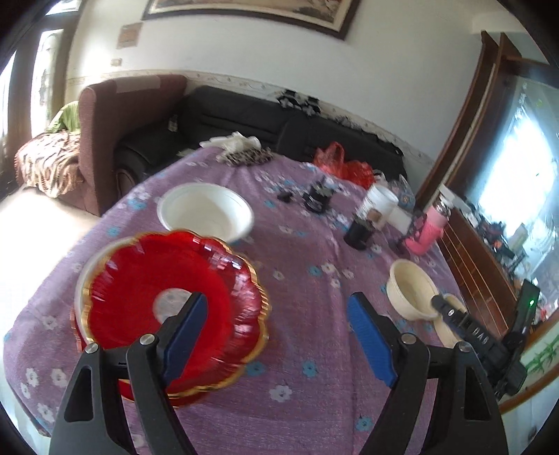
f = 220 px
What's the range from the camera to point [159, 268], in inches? 7.3 inches, roughly.
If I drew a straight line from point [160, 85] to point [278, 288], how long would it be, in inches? approx 63.6 inches
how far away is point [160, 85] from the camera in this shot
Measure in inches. I'd estimate 42.4 inches.
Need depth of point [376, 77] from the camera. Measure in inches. 48.5 inches, roughly.
